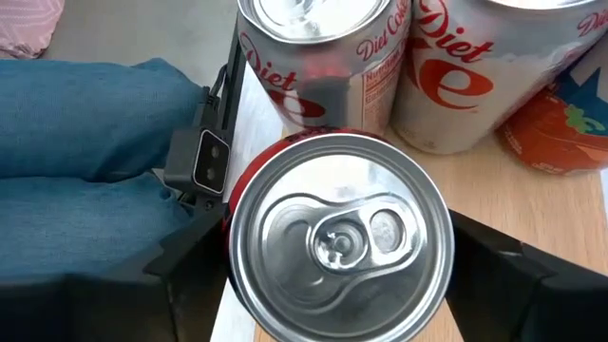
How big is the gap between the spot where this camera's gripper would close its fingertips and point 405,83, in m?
0.08

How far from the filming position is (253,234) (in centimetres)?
7.7

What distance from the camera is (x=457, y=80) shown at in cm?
11.5

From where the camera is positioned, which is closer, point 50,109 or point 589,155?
point 589,155

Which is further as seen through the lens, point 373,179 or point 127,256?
point 127,256

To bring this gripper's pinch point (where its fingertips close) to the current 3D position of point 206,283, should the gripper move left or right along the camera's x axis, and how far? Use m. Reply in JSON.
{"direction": "left", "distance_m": 0.033}

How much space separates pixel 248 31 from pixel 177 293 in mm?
88

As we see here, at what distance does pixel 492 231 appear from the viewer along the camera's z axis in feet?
0.27

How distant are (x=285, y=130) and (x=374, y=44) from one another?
0.13 meters

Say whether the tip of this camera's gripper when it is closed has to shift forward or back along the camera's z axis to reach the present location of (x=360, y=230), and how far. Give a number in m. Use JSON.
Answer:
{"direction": "back", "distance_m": 0.034}

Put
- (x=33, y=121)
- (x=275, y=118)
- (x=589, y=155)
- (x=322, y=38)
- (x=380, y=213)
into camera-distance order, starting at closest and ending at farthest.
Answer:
(x=380, y=213)
(x=322, y=38)
(x=589, y=155)
(x=275, y=118)
(x=33, y=121)

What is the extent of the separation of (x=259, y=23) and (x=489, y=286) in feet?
0.33

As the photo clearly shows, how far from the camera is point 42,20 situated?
143.9cm

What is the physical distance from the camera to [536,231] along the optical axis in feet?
0.58

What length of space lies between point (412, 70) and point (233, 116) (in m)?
0.19

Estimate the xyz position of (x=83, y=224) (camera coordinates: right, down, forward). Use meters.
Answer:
(-0.283, 0.069, 0.396)

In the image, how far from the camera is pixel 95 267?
0.39 metres

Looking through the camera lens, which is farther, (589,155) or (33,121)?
(33,121)

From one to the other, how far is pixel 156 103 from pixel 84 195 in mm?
160

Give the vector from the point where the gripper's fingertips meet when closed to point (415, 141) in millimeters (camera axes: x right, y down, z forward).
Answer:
(59, -37, 81)

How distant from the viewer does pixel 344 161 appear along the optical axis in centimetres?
8.0

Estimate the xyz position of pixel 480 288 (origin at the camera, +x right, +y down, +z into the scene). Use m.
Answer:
(0.044, 0.029, 0.076)

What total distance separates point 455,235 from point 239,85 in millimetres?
254

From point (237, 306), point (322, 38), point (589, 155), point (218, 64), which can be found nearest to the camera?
point (322, 38)

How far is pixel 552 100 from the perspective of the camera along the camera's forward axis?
136 mm

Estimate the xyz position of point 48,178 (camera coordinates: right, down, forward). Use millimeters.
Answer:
(-354, 10, 428)

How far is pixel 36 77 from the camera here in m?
0.41
